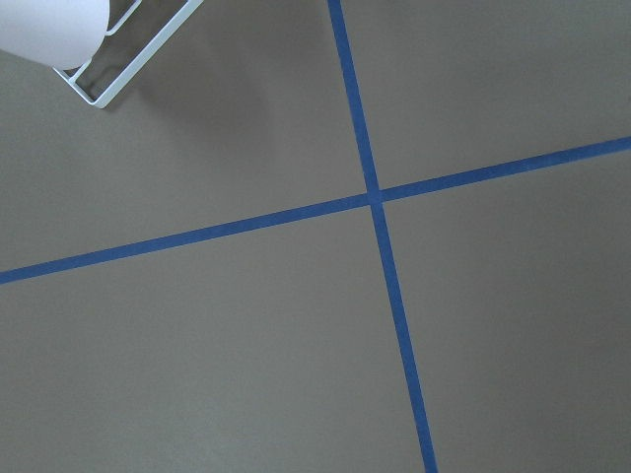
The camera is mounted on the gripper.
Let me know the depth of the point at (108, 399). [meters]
About 0.390 m from the camera.

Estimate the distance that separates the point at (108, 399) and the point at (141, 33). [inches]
It comes to 12.0 in.

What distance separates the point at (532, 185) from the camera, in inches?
The camera is 14.0 in from the point at (532, 185).

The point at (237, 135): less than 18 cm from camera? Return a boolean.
false

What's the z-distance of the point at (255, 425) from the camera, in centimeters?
Its depth is about 38.2 cm.

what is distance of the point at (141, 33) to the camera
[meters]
I'd say 0.369 m.

